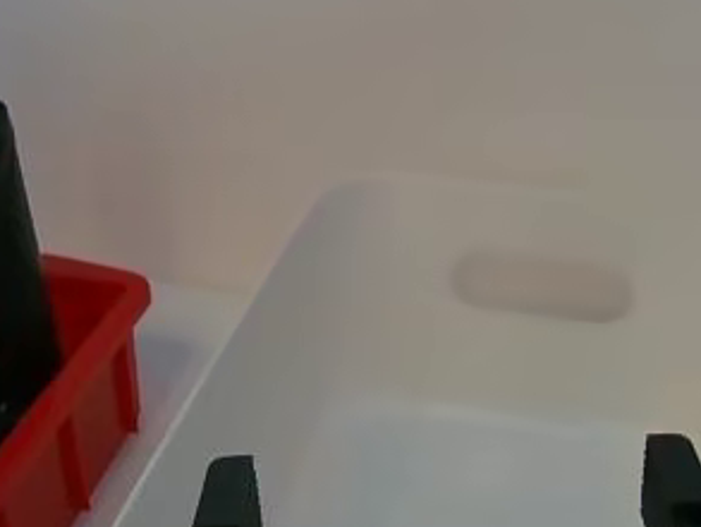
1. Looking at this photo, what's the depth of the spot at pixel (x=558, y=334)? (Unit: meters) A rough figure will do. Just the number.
0.41
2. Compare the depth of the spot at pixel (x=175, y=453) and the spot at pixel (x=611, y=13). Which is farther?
spot at pixel (x=611, y=13)
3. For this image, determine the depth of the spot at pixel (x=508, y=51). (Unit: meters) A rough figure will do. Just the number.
0.42
